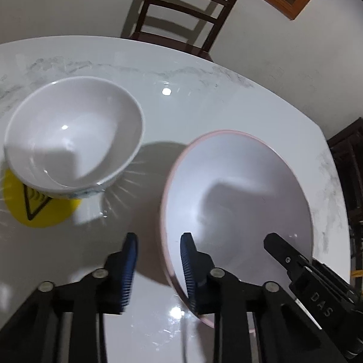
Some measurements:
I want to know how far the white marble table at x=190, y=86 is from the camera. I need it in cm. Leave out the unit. 28
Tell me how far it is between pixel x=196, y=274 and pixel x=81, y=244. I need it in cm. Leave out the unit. 11
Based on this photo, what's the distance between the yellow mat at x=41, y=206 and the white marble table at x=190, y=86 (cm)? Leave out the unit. 27
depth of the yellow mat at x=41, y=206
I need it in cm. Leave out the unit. 13
